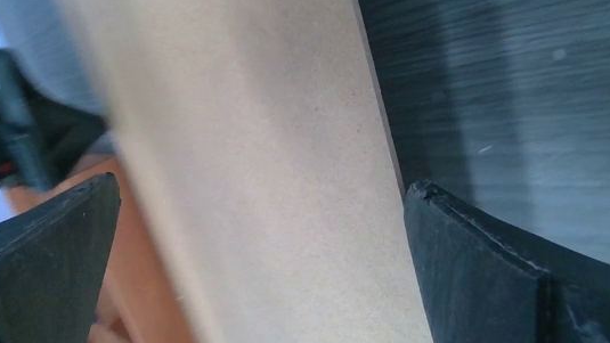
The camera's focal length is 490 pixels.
Distance the end effector must still advance to come level with the board at 247,79? No need to be exact.
9cm
Check whether the end effector's approach axis comes within 2.2cm of the board at 247,79. (Y/N)
N
